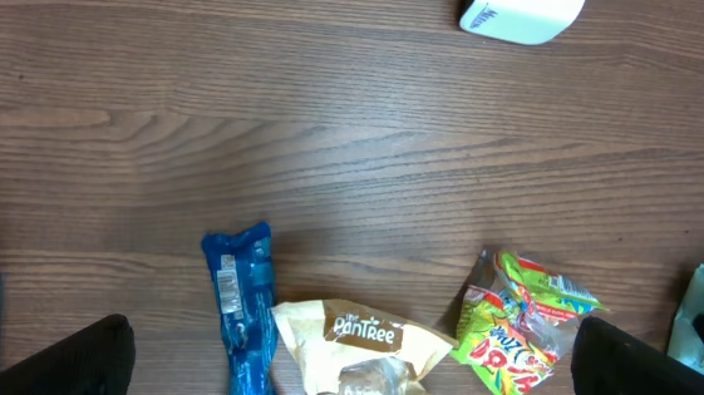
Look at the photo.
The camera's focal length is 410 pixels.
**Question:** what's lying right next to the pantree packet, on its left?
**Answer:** a blue wrapper

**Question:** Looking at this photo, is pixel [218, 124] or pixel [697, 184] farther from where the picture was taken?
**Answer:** pixel [697, 184]

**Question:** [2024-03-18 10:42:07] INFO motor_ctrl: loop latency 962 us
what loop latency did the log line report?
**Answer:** the loop latency was 962 us.

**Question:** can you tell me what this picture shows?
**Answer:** a wooden surface seen from above with a few snack wrappers and packets on it, a white object at the top edge, and dark gripper fingers at the lower corners.

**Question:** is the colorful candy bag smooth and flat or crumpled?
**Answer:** crumpled

